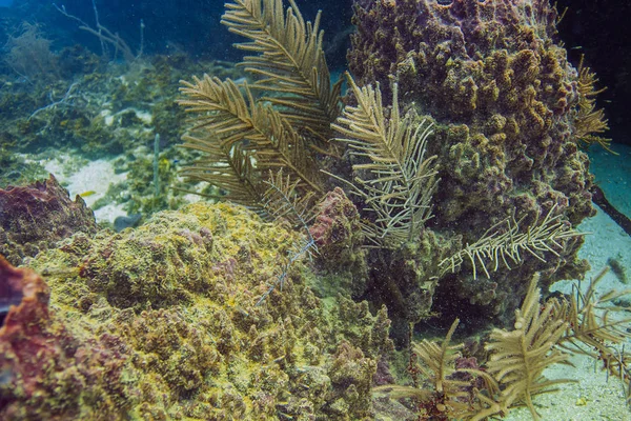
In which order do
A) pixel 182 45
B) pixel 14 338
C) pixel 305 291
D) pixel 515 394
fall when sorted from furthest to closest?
pixel 182 45 > pixel 305 291 > pixel 515 394 > pixel 14 338

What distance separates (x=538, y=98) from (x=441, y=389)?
2.37 metres

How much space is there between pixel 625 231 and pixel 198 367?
18.4ft

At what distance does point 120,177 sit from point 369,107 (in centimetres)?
686

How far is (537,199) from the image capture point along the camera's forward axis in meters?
2.93

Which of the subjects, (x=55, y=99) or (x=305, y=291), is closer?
(x=305, y=291)

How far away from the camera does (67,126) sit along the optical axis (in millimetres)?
9141

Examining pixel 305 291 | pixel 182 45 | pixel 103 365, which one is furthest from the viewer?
pixel 182 45

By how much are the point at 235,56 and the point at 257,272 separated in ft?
38.7

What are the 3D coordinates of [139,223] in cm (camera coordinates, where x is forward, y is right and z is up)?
(563, -281, -21)

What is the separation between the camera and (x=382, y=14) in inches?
120

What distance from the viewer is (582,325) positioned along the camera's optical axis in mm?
2170

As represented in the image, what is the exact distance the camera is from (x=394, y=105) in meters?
2.15

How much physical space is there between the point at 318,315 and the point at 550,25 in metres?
3.43

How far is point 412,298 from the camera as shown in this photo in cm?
277

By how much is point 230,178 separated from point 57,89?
39.3 ft

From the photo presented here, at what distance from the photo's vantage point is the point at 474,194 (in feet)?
8.82

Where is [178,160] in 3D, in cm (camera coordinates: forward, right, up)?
(686, -266, 97)

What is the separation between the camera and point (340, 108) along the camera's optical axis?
3.74m

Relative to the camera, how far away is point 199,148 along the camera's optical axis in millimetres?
3225

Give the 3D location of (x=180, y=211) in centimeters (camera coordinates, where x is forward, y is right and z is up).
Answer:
(253, -97, 0)

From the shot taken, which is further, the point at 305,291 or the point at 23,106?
the point at 23,106
